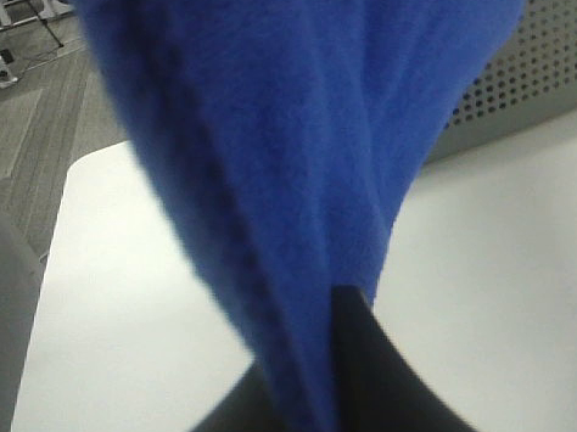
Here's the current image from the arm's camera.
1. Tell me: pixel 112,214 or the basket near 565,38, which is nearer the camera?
The basket near 565,38 sits closer.
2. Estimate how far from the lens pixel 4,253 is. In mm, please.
I'd say 1305 mm.
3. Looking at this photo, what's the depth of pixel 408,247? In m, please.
0.402 m.
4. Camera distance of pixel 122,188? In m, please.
Pixel 122,188 sits about 0.566 m away.
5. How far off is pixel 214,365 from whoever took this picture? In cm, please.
About 38.4 cm from the camera.
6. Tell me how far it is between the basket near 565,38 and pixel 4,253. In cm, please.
That's roughly 119.7 cm.
